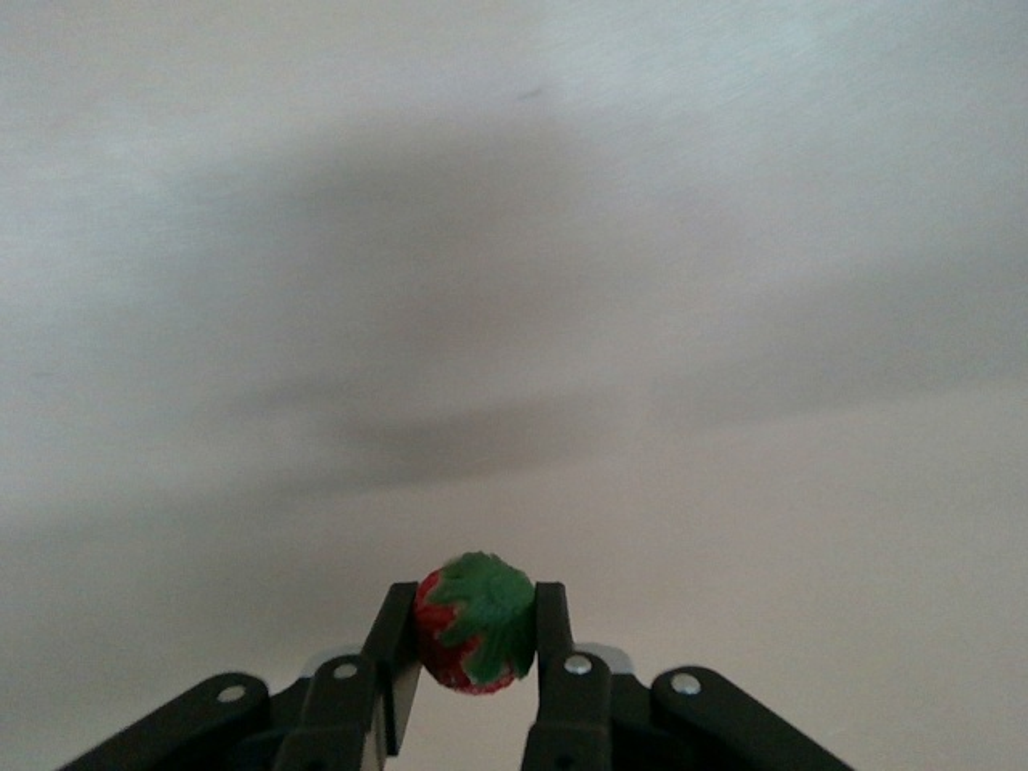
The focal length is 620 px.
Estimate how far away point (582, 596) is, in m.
0.306
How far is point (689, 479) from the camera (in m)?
0.275
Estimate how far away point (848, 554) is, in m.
0.287
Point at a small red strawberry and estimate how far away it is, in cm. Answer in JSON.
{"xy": [473, 603], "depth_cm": 14.3}
